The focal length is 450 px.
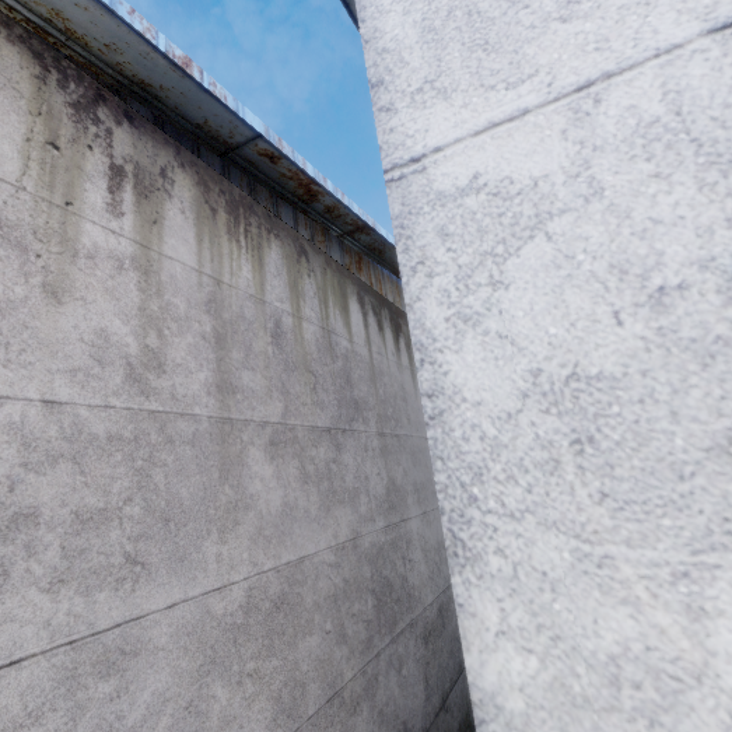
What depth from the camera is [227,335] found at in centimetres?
437

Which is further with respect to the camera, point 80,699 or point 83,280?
point 83,280

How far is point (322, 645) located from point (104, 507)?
9.43 feet

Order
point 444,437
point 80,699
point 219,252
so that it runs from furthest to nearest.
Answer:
point 219,252 > point 80,699 > point 444,437

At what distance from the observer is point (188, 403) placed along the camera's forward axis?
3.75 metres

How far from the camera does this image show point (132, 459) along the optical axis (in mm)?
3194

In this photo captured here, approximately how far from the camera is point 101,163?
3461mm

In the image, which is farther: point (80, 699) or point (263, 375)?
point (263, 375)

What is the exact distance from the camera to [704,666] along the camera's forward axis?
69 cm

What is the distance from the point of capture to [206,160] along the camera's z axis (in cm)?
465

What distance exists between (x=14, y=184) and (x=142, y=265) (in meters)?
0.96

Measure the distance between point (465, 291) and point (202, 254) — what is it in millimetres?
3912

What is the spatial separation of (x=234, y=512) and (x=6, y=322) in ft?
7.40

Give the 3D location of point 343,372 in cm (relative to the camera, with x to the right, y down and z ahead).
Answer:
(-32, 9, 644)

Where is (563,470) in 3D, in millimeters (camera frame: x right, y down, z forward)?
(352, 185, 808)

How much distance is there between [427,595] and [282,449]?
4.26 meters

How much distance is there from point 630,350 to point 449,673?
839cm

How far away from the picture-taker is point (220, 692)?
3467 millimetres

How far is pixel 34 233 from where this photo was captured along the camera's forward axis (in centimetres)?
289

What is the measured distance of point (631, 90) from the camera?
2.82 ft

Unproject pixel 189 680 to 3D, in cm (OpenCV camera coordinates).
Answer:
(-124, 220, 325)

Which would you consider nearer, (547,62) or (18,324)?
(547,62)

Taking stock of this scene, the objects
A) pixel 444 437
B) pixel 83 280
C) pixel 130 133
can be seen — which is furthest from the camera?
pixel 130 133
